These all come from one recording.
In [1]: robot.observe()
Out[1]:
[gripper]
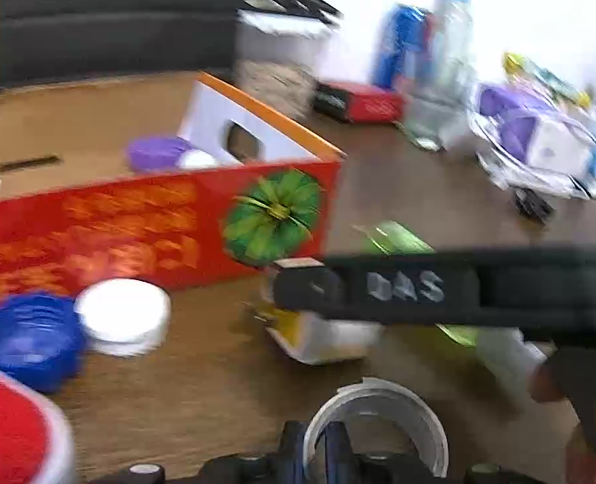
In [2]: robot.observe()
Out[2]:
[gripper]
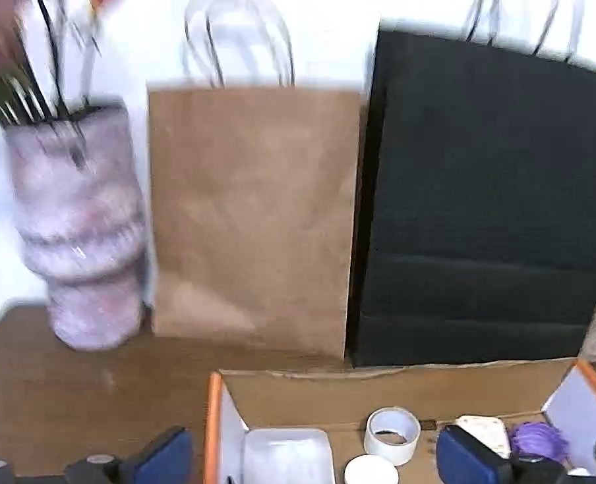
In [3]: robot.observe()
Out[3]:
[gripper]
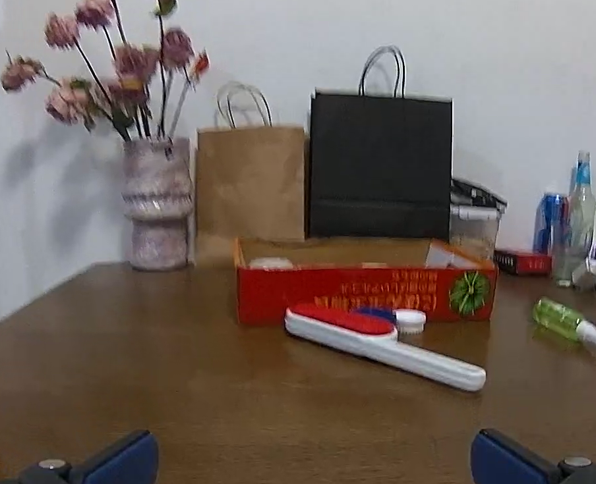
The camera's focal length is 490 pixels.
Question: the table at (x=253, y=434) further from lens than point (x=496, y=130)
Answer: no

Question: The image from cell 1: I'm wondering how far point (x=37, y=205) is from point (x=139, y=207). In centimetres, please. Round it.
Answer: 5 cm

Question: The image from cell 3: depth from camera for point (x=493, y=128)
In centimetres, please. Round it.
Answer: 95 cm

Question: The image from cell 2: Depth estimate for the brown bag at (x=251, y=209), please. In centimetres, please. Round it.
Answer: 46 cm

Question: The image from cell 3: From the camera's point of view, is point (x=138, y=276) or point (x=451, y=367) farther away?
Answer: point (x=138, y=276)

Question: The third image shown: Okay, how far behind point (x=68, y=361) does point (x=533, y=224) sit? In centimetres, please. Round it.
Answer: 53 cm

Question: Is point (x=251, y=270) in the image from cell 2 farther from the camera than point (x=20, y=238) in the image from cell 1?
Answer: yes

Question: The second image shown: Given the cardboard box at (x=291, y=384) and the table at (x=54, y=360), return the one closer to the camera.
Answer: the cardboard box

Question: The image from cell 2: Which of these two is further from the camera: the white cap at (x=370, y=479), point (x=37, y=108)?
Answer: point (x=37, y=108)

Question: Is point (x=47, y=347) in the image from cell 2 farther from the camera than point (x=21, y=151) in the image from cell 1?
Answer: yes

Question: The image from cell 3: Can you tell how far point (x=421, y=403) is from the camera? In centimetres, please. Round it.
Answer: 37 cm

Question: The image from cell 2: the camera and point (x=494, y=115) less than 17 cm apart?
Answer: no

